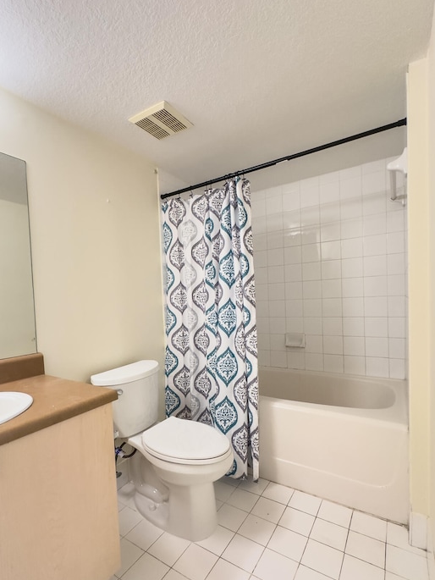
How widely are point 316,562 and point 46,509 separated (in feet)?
3.68

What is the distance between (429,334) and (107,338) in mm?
1608

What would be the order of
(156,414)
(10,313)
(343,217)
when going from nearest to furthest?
(10,313) → (156,414) → (343,217)

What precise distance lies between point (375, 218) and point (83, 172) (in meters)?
1.99

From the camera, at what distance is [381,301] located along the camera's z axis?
84.4 inches

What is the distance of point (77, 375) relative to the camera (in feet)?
4.74

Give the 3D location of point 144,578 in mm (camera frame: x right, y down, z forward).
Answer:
(-303, 1190, 1051)

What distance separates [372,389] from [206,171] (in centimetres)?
205

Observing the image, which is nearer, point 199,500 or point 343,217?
point 199,500

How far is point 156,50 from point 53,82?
19.3 inches

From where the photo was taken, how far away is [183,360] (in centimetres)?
190

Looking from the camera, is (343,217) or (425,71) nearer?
(425,71)

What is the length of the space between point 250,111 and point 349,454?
1.87 m

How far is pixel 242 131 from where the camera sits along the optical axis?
176 centimetres

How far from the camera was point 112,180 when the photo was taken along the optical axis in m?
1.74

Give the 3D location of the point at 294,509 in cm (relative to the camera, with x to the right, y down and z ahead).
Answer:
(40, 118, 144)

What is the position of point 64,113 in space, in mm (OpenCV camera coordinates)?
(-780, -882, 1465)

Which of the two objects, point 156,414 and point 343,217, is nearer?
point 156,414

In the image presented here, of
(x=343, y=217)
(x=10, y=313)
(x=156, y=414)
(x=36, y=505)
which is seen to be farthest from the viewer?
(x=343, y=217)

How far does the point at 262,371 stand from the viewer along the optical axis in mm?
2504

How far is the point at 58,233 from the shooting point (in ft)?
4.68

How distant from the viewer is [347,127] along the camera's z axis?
1.80 m

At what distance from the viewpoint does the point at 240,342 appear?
1649 mm
